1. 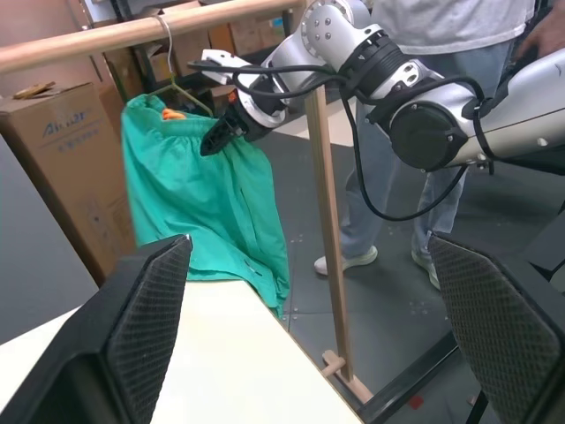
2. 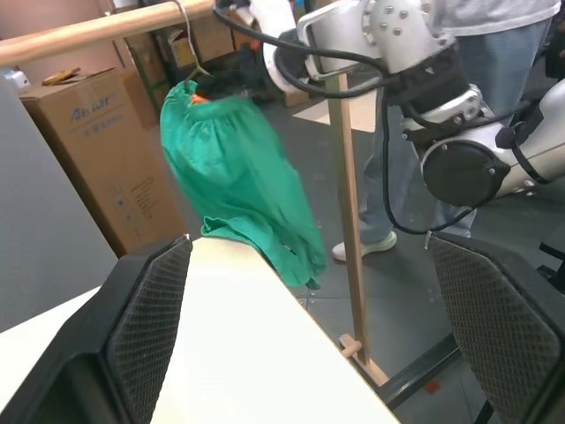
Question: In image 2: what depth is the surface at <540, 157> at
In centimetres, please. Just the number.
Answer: 28.2

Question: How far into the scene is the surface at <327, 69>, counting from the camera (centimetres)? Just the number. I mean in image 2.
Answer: 29.9

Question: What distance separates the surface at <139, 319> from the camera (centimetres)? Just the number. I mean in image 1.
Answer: 6.8

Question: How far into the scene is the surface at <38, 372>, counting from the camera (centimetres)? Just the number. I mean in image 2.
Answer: 5.6

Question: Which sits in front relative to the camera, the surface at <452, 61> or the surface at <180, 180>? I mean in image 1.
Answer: surface at <180, 180>

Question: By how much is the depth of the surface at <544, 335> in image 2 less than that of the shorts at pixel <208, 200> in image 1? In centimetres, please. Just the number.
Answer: 42.7

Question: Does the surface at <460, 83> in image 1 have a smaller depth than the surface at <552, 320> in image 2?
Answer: Nope.

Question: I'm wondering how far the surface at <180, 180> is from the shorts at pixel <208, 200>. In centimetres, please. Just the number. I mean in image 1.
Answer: 4.6

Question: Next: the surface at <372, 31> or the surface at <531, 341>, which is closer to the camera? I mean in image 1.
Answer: surface at <531, 341>

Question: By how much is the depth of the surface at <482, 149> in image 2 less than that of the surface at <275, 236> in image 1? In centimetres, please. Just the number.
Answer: 19.0

